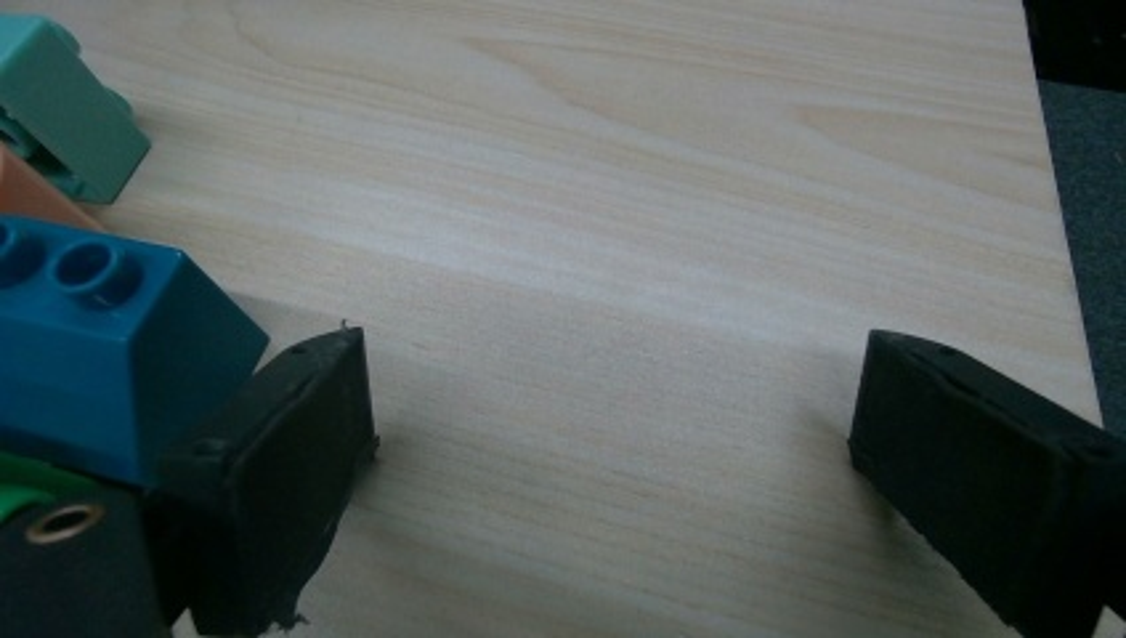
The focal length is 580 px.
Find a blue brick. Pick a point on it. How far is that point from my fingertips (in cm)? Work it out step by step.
Where the fingertips would meet: pixel (607, 352), depth ≈ 11.2 cm
Blue brick: pixel (131, 344), depth ≈ 7.9 cm
Forward = object depth - fingertip depth = 7.9 - 11.2 = -3.3 cm
Right of the fingertips ≈ -6.8 cm
Down from the fingertips ≈ -0.3 cm
Distance = √(forward² + right² + down²) = √((-3.3)² + (-6.8)² + (-0.3)²) = 7.6 cm
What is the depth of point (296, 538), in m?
0.067
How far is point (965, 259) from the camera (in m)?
0.120
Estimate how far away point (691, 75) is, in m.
0.146
